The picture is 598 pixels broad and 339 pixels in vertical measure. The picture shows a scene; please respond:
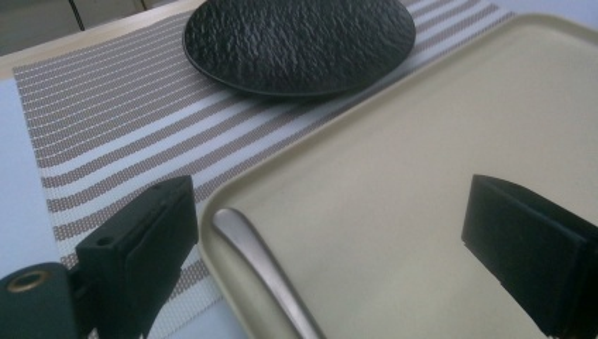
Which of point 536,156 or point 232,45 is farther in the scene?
point 232,45

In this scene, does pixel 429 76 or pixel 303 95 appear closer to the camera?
pixel 303 95

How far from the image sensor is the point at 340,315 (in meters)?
0.15

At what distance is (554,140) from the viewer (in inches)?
8.50

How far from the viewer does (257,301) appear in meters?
0.16

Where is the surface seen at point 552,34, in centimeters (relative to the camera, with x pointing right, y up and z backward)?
(24.4, 13.0, -29.3)

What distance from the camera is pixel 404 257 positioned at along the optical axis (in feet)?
0.56

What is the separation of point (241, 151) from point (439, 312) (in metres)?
0.15

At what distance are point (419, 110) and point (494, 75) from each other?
0.09 metres

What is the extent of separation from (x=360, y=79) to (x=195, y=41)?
149 mm

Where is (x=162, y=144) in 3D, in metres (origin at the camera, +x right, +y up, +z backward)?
(-0.100, 0.018, -0.224)

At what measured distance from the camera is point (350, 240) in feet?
0.57

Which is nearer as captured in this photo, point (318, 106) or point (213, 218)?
point (213, 218)

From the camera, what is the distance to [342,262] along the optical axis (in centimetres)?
16.9

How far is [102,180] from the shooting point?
206 mm

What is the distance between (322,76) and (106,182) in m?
0.17

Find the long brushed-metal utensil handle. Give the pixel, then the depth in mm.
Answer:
(264, 276), 164 mm

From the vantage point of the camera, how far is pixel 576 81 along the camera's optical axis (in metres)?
0.26
